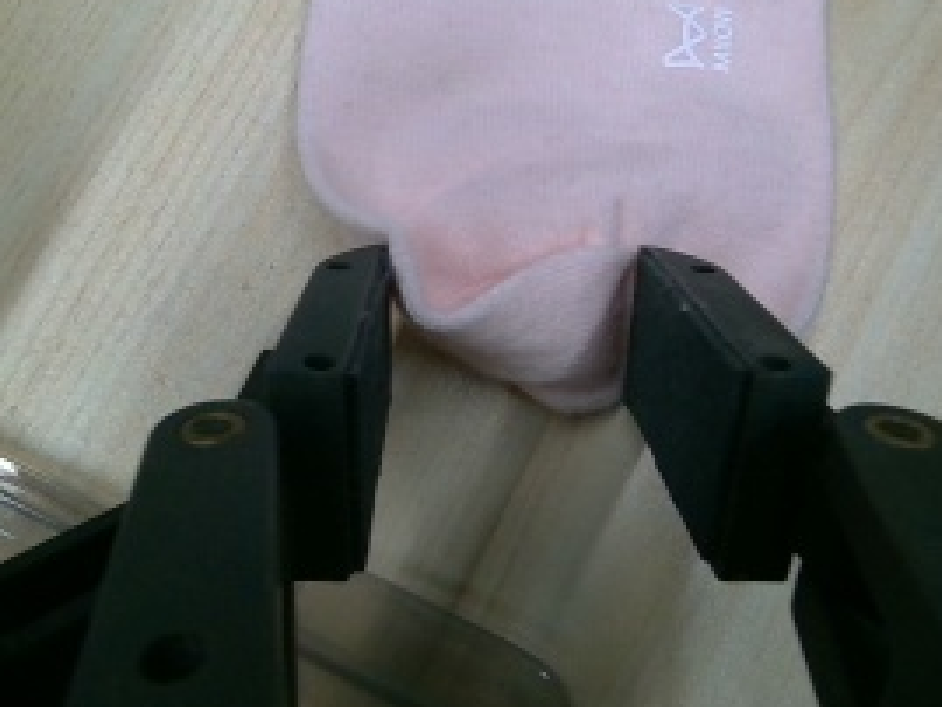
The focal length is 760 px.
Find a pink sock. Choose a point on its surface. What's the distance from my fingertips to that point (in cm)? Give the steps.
Where the fingertips would meet: pixel (529, 324), depth ≈ 11.2 cm
Pink sock: pixel (562, 103), depth ≈ 10.4 cm
Forward = object depth - fingertip depth = 10.4 - 11.2 = -0.8 cm
Right of the fingertips ≈ 0.4 cm
Down from the fingertips ≈ -3.0 cm
Distance = √(forward² + right² + down²) = √((-0.8)² + 0.4² + (-3.0)²) = 3.1 cm
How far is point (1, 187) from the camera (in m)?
0.115
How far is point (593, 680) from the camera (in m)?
0.105
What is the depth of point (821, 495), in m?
0.070
